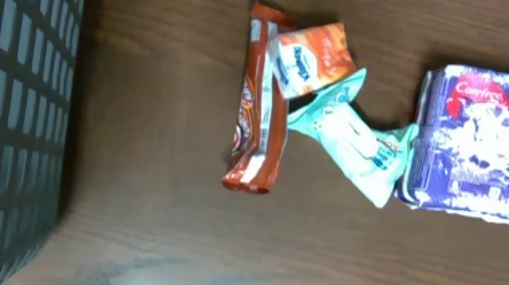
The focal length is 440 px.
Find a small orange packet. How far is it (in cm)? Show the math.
Position in the image: (308, 52)
Opposite edges: (303, 30), (320, 88)
Apparent size = √((320 − 303)² + (88 − 30)²) = 60 px
Actual size ≈ 5.1 cm
Depth = focal length × actual size / apparent size = 440 × 5.1 / 60 = 37.4 cm
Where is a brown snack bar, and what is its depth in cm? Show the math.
Position in the image: (260, 129)
Opposite edges: (249, 191), (280, 10)
Apparent size = √((280 − 249)² + (191 − 10)²) = 184 px
Actual size ≈ 16.8 cm
Depth = focal length × actual size / apparent size = 440 × 16.8 / 184 = 40.2 cm
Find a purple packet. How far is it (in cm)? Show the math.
Position in the image: (492, 115)
Opposite edges: (473, 215), (501, 72)
Apparent size = √((501 − 473)² + (215 − 72)²) = 146 px
Actual size ≈ 12.5 cm
Depth = focal length × actual size / apparent size = 440 × 12.5 / 146 = 37.7 cm
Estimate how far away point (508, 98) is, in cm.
36.7
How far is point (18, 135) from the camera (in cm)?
24.7
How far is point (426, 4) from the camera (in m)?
0.424
